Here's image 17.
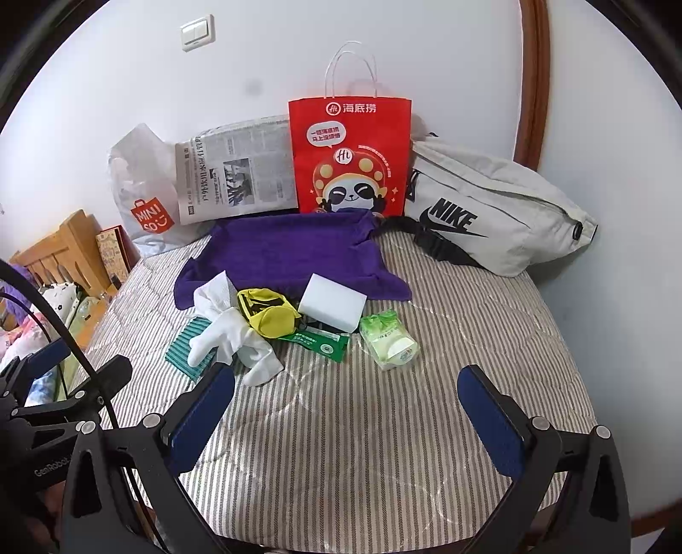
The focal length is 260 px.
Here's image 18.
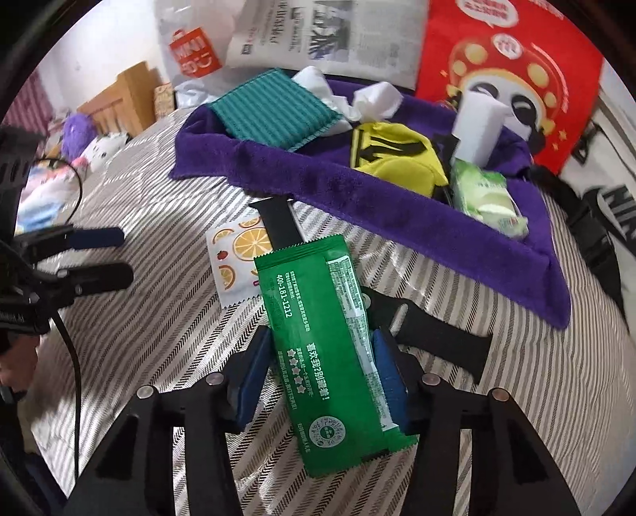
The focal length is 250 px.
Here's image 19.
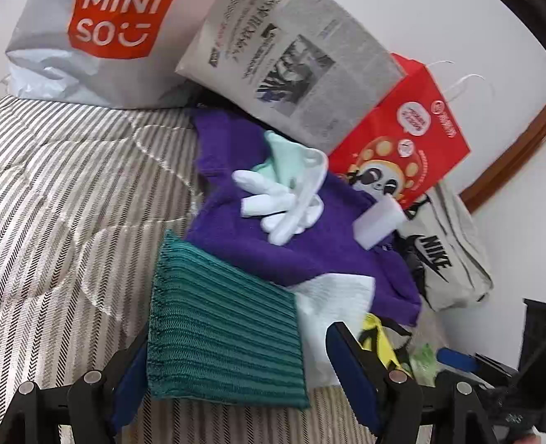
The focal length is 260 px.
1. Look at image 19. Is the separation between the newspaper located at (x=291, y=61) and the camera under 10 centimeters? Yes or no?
no
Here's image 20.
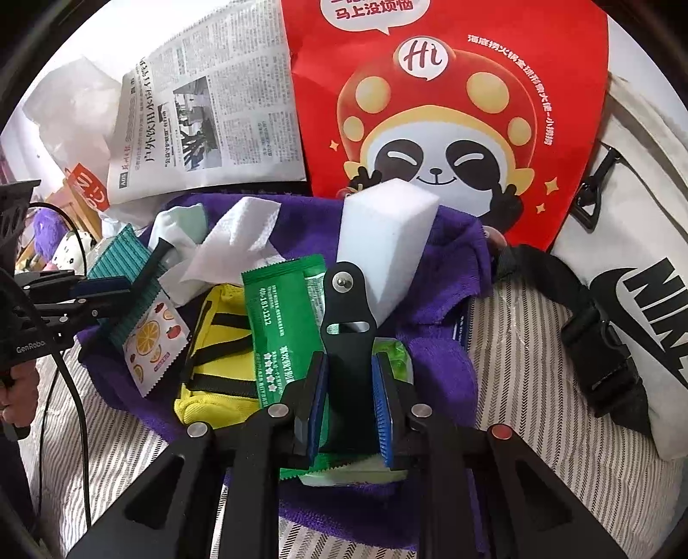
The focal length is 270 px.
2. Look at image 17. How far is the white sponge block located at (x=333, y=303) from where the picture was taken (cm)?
roughly 33.9 centimeters
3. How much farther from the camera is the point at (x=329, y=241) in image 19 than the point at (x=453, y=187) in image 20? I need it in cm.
13.6 centimeters
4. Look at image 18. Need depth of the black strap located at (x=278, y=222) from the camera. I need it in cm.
roughly 16.2 centimeters
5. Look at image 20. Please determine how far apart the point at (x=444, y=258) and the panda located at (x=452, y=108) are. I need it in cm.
roughly 10.4 centimeters
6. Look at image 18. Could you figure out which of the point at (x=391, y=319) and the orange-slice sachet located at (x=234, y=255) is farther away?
the orange-slice sachet located at (x=234, y=255)
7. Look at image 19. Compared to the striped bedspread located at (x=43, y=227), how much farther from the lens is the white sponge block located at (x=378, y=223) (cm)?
roughly 23.9 centimeters
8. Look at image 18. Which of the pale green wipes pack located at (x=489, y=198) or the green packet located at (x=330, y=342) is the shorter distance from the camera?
the green packet
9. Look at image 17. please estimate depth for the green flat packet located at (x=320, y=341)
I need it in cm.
roughly 33.3 centimeters
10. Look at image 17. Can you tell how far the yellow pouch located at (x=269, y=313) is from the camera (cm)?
roughly 31.1 centimeters
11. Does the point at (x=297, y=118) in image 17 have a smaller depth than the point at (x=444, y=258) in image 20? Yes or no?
no
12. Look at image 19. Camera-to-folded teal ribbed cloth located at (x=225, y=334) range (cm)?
roughly 11.5 centimeters
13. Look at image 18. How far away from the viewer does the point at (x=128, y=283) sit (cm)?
roughly 11.6 centimeters
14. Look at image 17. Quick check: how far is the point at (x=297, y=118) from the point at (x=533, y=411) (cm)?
roughly 60.9 centimeters
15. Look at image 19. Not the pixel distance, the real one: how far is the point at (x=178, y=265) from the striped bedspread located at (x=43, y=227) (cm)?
roughly 9.7 centimeters
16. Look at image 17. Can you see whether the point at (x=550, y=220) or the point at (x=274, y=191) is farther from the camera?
the point at (x=274, y=191)
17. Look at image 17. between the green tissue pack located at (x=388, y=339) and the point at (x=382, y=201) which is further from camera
the point at (x=382, y=201)
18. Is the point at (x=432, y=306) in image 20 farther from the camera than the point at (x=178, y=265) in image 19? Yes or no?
yes
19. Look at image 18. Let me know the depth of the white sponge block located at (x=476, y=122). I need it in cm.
roughly 14.9 centimeters
